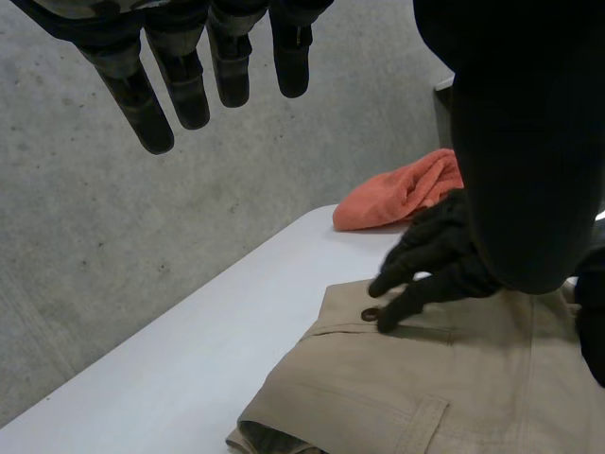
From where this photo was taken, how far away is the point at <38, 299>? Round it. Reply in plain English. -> The camera depth at the point at <38, 299> is 57 centimeters.
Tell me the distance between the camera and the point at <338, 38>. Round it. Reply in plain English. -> The distance from the camera to the point at <338, 38> is 117 centimeters.
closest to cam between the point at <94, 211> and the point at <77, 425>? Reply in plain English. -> Out of the point at <94, 211> and the point at <77, 425>, closest to the camera is the point at <77, 425>.
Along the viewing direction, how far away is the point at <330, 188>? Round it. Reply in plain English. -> The range from the camera to the point at <330, 188> is 108 centimeters.
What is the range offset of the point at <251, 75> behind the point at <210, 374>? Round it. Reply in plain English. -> How much farther the point at <251, 75> is than the point at <210, 374> from the camera: 47 centimeters.
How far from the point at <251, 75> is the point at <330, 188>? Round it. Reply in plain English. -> In the real scene, the point at <330, 188> and the point at <251, 75> are separated by 37 centimeters, point to point.
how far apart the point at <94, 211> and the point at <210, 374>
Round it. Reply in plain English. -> Measured in 3D, the distance from the point at <94, 211> to the point at <210, 374> is 38 centimeters.
